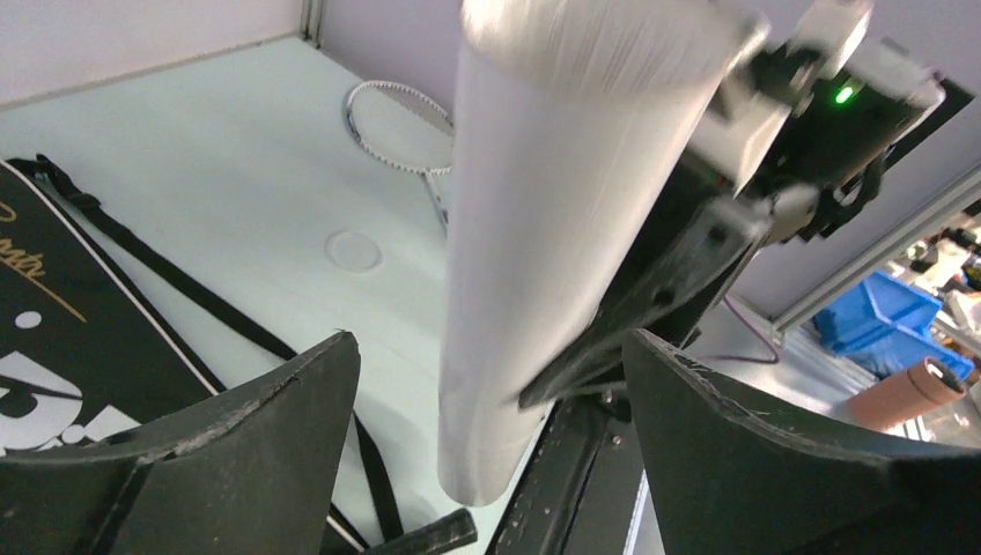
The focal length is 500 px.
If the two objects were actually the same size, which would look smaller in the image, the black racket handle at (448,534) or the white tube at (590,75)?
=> the black racket handle
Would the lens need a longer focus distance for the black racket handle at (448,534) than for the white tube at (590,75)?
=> yes
